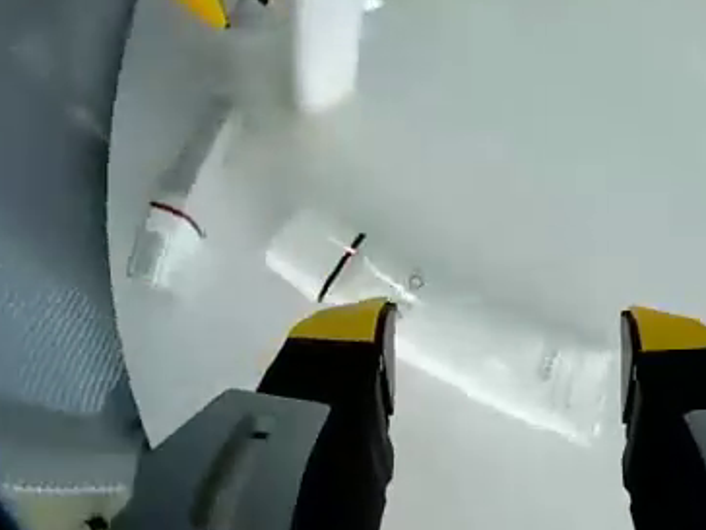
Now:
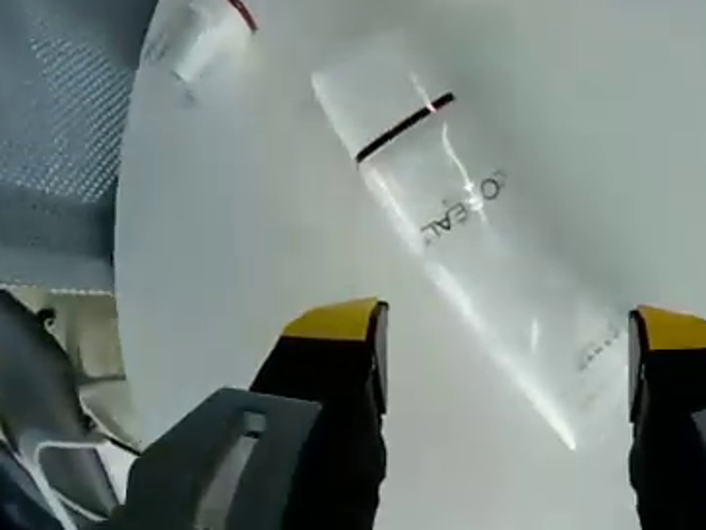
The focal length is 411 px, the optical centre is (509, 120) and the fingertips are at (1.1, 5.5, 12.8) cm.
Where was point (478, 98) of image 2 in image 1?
[385, 231]
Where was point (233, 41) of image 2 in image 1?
[190, 246]
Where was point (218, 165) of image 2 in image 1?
[216, 342]
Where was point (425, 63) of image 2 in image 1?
[336, 218]
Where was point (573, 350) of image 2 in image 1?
[535, 370]
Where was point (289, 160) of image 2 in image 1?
[271, 318]
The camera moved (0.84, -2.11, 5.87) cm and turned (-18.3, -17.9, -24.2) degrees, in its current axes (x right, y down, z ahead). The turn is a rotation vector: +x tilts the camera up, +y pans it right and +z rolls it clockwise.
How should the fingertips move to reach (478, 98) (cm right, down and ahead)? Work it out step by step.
In image 1: (385, 231)
Lens distortion: too large to triangulate
Estimated depth ~ 17.0 cm
Right of the camera = (x - centre x) * depth / focal length = (478 - 509) * 17.0 / 411 = -1.3 cm
Down from the camera = (y - centre y) * depth / focal length = (98 - 120) * 17.0 / 411 = -0.9 cm
Offset = (right, down, depth) - fingertips = (-1.3, -0.9, 17.0) - (1.1, 5.5, 12.8) = (-2.4, -6.4, 4.2) cm
Is that point where the fingertips would close? no
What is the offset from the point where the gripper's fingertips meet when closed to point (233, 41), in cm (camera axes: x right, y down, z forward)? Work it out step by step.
In image 1: (190, 246)
Lens distortion: too large to triangulate
Estimated depth ~ 13.8 cm
Right of the camera ~ -11.2 cm
Down from the camera ~ -3.2 cm
Offset = (right, down, depth) - fingertips = (-11.2, -3.2, 13.8) - (1.1, 5.5, 12.8) = (-12.3, -8.7, 1.0) cm
Is that point where the fingertips would close? no
